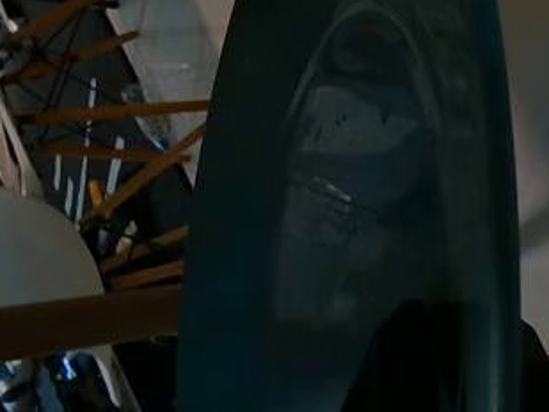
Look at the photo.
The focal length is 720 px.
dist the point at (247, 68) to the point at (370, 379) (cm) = 14.0
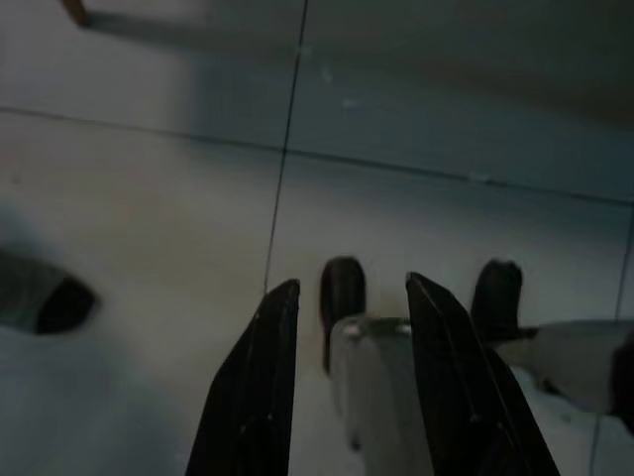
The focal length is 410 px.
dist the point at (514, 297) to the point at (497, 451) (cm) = 64.2
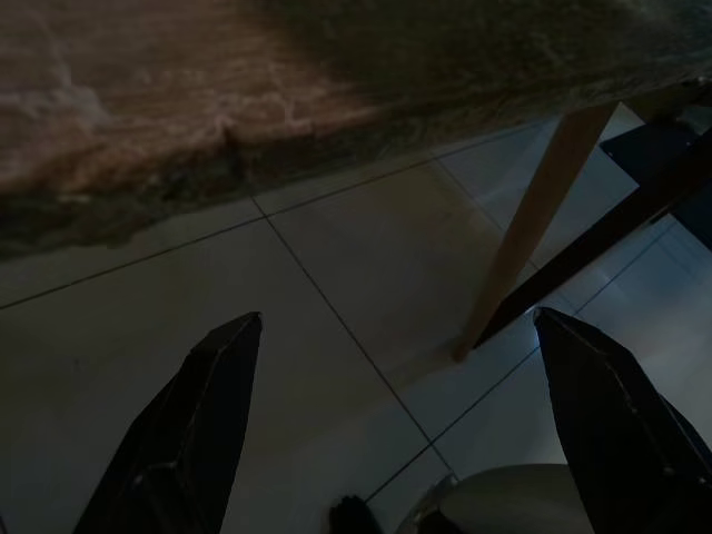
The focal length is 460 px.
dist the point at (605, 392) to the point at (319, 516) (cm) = 74.6
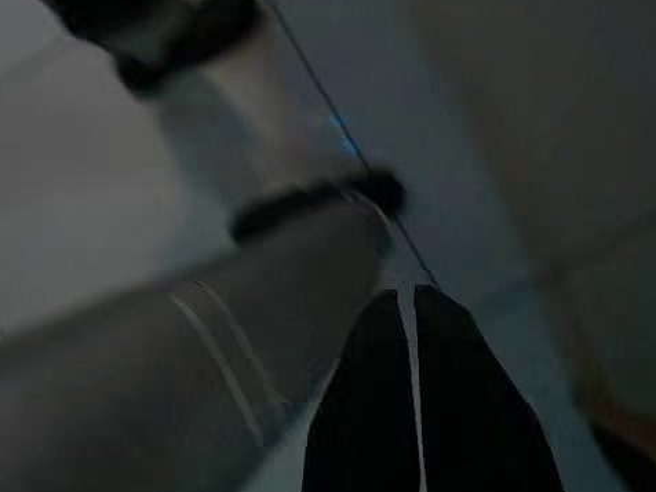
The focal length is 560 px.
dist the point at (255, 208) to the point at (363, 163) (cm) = 14.6
